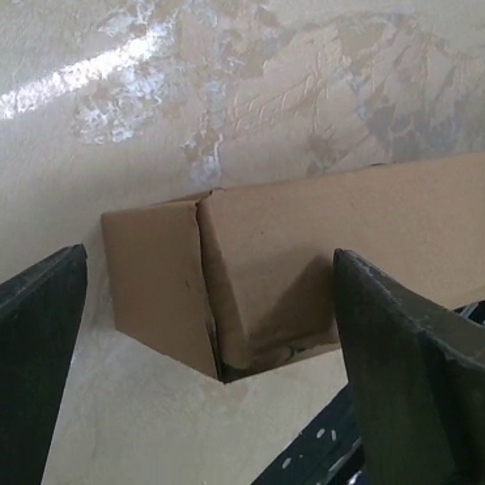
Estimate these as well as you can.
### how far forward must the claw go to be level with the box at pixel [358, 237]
about 1.3 cm

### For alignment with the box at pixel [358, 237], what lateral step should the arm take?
right: 4.7 cm

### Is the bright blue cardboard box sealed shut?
The cardboard box isn't blue; it is plain brown.

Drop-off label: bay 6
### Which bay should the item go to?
Bay 6

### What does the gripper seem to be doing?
It seems to be reaching to grasp a cardboard box between its dark fingers.

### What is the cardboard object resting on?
It seems to be resting on a pale, worn surface with patchy marks.

